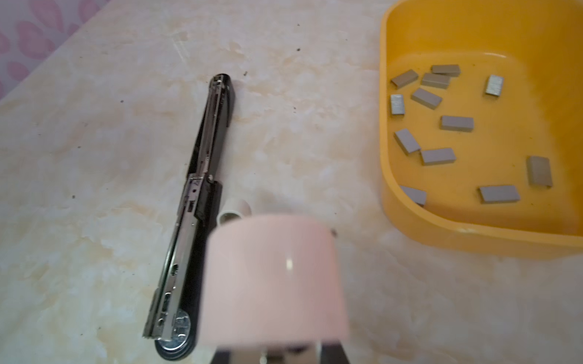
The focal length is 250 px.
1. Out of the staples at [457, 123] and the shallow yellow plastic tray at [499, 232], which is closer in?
The shallow yellow plastic tray is nearer the lens.
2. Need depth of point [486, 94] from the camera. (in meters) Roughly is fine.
0.27 m or so.
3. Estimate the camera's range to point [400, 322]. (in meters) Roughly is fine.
0.19 m.
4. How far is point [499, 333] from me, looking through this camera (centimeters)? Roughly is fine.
Looks like 18 cm.
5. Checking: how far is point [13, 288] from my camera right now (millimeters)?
Point [13, 288] sits about 239 mm away.
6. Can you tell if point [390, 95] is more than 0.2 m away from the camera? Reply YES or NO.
YES
